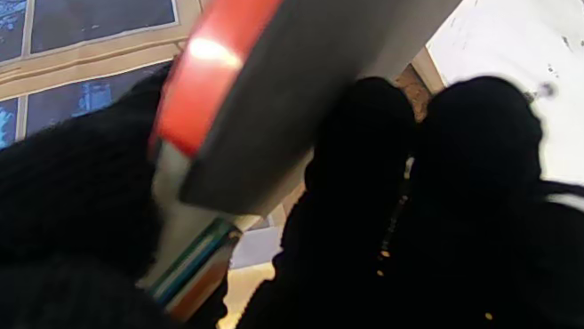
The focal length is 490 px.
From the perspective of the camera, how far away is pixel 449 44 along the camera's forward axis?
0.432 metres

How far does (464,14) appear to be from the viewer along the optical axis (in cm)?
39.4

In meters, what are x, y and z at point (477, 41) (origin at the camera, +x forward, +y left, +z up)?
(0.388, -0.141, 0.095)

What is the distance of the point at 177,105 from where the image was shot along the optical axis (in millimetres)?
71

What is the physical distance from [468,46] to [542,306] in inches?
13.79

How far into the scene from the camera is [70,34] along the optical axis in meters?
0.659

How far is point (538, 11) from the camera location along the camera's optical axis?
305 mm

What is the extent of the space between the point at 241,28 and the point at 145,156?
24mm

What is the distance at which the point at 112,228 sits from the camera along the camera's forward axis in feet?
0.217

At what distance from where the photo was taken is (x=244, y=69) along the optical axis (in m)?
0.068

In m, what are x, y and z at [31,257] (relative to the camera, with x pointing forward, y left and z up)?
(0.059, 0.033, -0.012)

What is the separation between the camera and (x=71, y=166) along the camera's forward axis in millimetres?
64

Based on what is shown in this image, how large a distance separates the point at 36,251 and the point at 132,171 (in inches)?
0.66

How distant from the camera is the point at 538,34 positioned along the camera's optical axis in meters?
0.312

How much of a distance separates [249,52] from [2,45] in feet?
2.424

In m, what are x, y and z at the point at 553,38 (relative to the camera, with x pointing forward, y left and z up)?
(0.300, -0.152, 0.074)

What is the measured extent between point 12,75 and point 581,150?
65.3cm

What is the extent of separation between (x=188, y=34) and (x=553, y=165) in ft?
1.540
